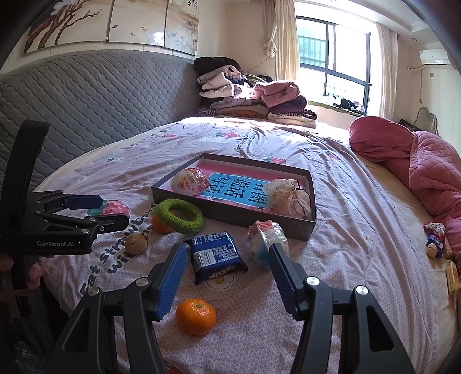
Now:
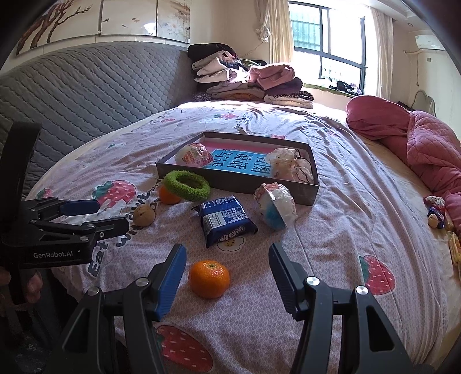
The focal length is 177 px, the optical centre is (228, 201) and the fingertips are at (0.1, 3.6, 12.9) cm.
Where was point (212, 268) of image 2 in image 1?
[198, 309]
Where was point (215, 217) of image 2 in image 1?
[205, 255]
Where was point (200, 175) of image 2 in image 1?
[194, 204]
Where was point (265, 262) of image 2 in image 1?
[253, 302]
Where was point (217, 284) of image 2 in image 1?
[203, 324]
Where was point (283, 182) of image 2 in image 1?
[278, 218]
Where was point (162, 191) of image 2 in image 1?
[154, 220]
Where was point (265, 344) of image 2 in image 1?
out of view
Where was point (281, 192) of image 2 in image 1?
[274, 234]
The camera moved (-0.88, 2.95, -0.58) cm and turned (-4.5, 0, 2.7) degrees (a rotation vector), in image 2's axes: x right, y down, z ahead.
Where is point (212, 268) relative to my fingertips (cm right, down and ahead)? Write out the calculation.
Match in image 1: (198, 309)
Lens distortion: too large to triangulate
Estimated depth ≈ 15.9 cm
Right of the camera ≈ -1.6 cm
Down from the camera ≈ 6.4 cm
From the fingertips = (right, down, depth) - fingertips = (-1.6, 6.4, 15.9) - (0.1, 3.6, 12.9) = (-1.7, 2.8, 3.0) cm
Between the fingers? no
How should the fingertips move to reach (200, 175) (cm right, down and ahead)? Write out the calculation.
Match in image 1: (194, 204)
Lens distortion: small
Corrected for the turn = (194, 204) rotated by (4.5, 0, -2.7) degrees = (194, 192)
Shift in y = 192 - 175 = 17 px
Pixels from centre = 192 - 201 = -9 px
Depth = (focal length * move down - pixels from centre * move ahead) / shift = (177 * 2.95 - (-9) * (-0.58)) / 17 = (522.15 - 5.22) / 17 = 516.93 / 17 = 30.4 cm
Right of the camera ≈ -5.0 cm
Down from the camera ≈ -4.5 cm
From the fingertips = (right, down, depth) - fingertips = (-5.0, -4.5, 30.4) - (0.1, 3.6, 12.9) = (-5.1, -8.1, 17.5) cm
Between the fingers? no
